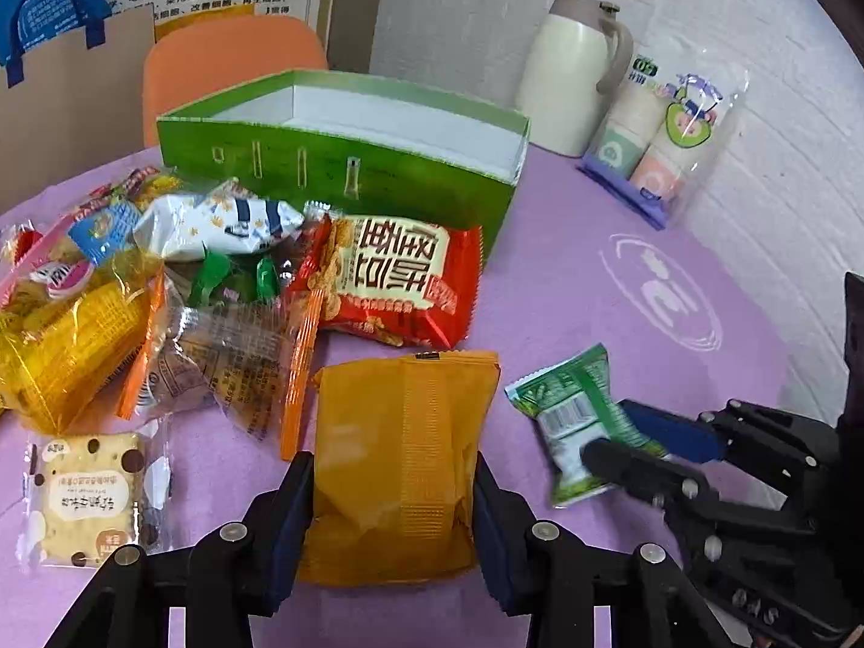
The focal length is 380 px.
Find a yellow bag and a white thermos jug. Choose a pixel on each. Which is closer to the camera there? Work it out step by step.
Yellow bag: pixel (399, 426), depth ≈ 10.7 cm
White thermos jug: pixel (581, 95), depth ≈ 35.5 cm
Compare the depths: 10.7 < 35.5
Closer: yellow bag
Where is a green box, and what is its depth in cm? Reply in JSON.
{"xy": [365, 144], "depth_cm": 18.7}
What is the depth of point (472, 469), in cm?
10.3
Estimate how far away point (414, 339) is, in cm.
17.4
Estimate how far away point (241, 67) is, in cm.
47.3
